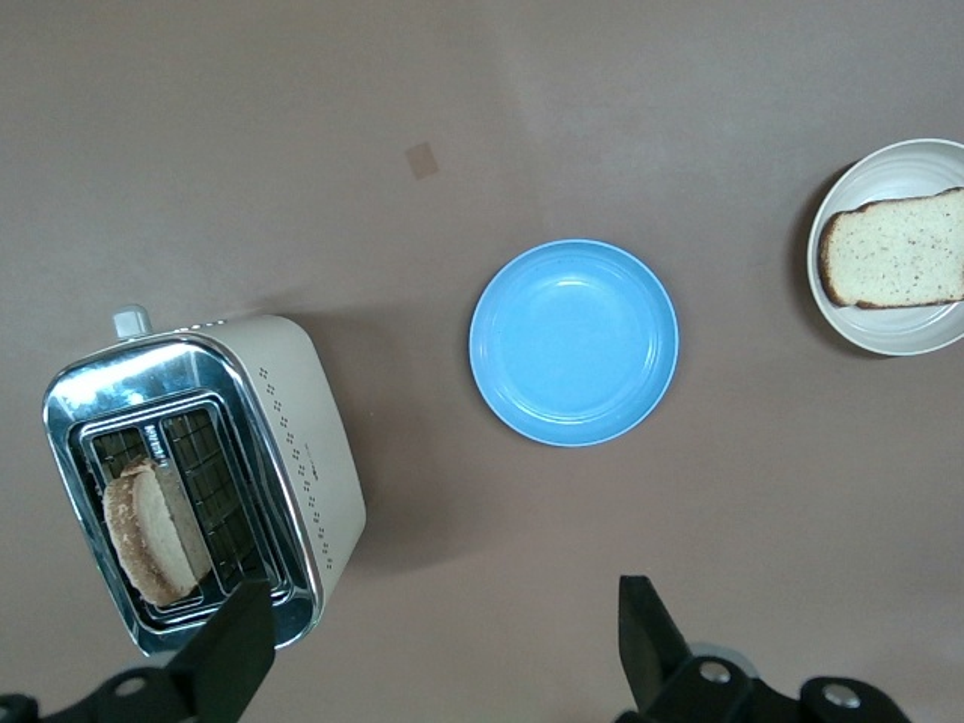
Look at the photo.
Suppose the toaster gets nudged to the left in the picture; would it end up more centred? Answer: no
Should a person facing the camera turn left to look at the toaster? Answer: no
